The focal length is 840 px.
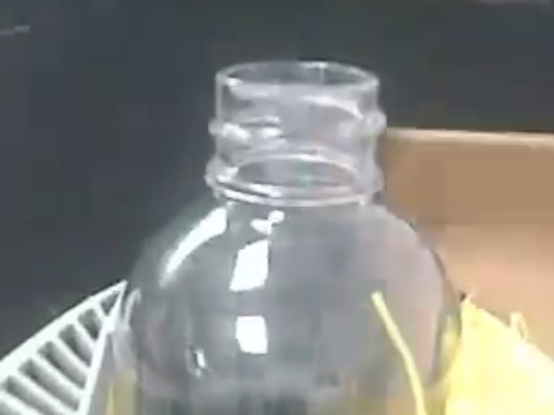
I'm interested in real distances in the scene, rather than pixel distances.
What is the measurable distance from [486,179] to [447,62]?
0.114m

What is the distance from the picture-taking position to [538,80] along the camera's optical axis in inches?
18.02

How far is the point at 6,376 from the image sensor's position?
102 mm

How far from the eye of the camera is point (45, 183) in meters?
0.378

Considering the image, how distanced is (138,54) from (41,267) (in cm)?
14.1

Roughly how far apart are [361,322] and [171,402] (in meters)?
0.025

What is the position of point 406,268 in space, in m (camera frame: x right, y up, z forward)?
(0.016, -0.008, 0.108)

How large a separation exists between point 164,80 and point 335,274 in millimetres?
339

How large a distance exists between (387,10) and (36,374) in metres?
0.414

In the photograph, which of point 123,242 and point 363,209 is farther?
point 123,242

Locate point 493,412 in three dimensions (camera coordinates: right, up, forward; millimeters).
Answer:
(25, -24, 102)

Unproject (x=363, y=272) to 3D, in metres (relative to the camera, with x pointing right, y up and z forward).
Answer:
(0.010, -0.008, 0.104)

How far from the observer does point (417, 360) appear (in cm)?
10.4

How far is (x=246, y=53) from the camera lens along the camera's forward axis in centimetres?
44.8

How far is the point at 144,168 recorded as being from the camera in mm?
388

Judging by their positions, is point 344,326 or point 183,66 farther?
point 183,66

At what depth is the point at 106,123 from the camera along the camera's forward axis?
1.330ft

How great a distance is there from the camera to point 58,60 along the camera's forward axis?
43.1cm

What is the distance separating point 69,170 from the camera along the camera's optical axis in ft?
1.258

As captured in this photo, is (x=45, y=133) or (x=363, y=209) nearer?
(x=363, y=209)
